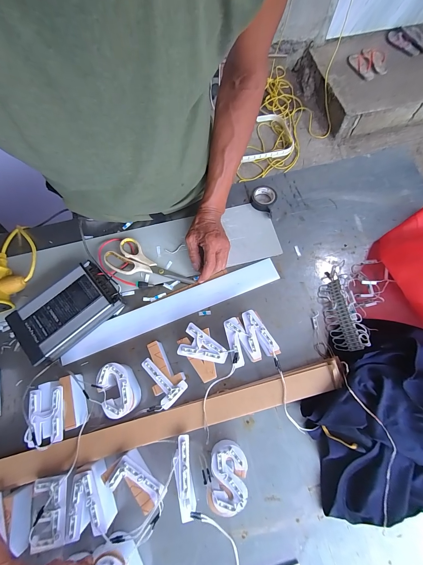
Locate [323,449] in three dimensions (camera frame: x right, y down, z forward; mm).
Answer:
(186, 278, 400)

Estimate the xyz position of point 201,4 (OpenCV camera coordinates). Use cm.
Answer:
(-0.9, -23.0, 20.0)

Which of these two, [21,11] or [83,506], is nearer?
[21,11]

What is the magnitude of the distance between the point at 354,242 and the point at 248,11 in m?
0.439

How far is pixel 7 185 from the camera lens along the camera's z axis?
3.800 ft

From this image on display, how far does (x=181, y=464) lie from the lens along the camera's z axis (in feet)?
1.200

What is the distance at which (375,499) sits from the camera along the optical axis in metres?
0.374

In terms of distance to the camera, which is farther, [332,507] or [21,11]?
[332,507]

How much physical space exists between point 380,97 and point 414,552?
199.1cm

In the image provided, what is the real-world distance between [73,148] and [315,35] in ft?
6.827

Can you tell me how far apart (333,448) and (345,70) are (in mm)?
2059

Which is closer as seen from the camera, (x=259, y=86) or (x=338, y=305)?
(x=259, y=86)

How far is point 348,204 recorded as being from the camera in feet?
1.789

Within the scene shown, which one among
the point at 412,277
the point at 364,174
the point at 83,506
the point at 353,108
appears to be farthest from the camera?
the point at 353,108

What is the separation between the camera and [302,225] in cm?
53.4

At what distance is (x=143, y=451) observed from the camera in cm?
41.7

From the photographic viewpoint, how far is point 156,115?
0.834 ft

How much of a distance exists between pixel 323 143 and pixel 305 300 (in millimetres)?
1512

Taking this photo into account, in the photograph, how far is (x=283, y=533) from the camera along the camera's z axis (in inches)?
14.85

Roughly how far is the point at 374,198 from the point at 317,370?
41.1 centimetres

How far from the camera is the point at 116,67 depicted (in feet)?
0.649

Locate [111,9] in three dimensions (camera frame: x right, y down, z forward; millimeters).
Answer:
(-68, -185, 163)

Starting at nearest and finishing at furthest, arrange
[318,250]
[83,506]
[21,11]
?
1. [21,11]
2. [83,506]
3. [318,250]
